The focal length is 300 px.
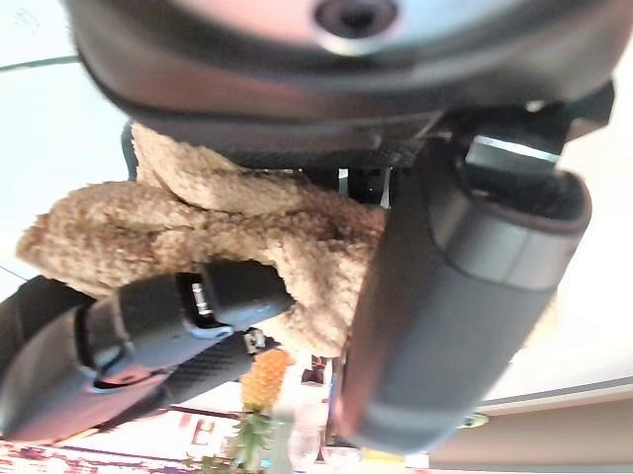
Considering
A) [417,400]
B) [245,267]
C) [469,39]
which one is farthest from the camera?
[245,267]

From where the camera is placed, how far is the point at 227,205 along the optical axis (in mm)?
102

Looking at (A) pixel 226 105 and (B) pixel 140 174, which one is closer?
(A) pixel 226 105

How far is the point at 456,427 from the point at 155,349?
3.57 inches

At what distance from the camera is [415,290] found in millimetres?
60

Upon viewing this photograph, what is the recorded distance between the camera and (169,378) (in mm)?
165

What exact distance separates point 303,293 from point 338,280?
0.01 meters

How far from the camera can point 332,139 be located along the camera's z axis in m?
0.06

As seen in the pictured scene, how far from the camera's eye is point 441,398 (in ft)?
0.23

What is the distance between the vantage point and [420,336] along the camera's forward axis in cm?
6.2

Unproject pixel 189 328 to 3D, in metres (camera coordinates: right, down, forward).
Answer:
(-0.045, 0.025, 0.094)

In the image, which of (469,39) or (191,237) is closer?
(469,39)

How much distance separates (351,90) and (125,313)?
0.312ft

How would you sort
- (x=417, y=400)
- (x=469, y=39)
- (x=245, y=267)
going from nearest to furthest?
1. (x=469, y=39)
2. (x=417, y=400)
3. (x=245, y=267)

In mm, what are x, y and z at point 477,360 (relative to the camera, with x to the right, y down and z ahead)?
(31, 24, 63)

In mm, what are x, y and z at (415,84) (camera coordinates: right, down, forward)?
(14, -27, 50)

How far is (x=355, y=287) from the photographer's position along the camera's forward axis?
0.332 ft

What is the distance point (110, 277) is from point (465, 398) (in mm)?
117

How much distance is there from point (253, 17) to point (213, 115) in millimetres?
17

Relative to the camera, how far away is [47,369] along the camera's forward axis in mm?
108

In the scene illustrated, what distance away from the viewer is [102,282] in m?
0.11

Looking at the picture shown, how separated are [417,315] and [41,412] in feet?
0.51

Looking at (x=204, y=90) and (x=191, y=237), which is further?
(x=191, y=237)
